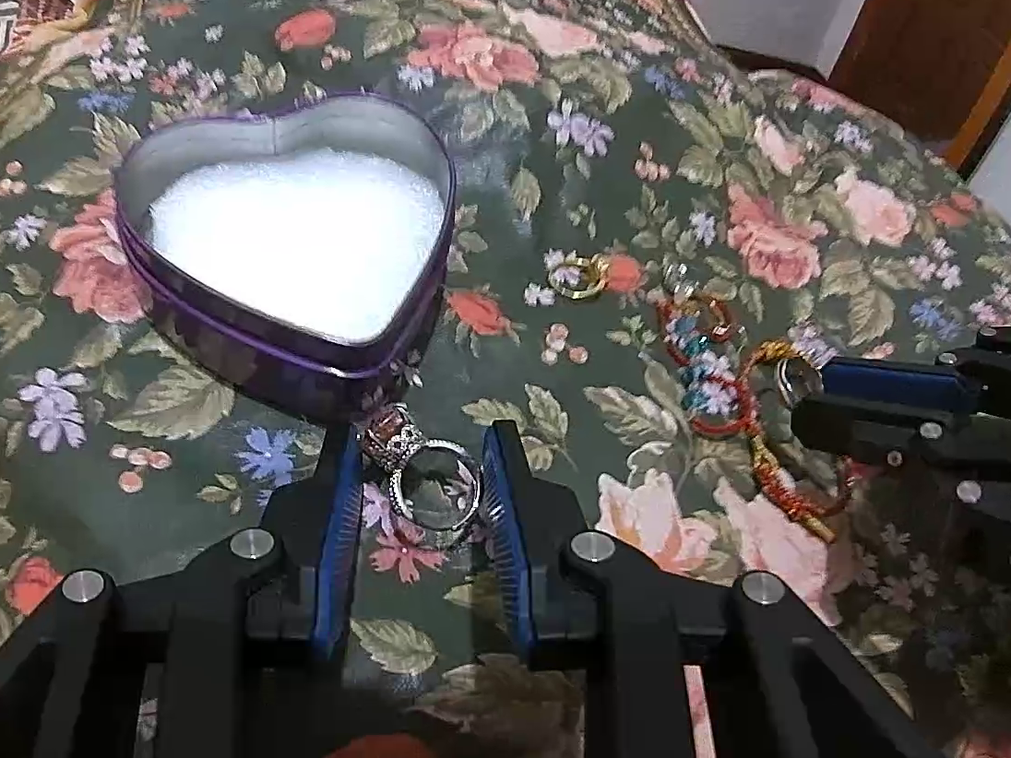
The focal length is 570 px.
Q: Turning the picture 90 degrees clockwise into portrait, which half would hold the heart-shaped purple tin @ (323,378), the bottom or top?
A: Top
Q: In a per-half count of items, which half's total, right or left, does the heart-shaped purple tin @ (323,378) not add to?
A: Right
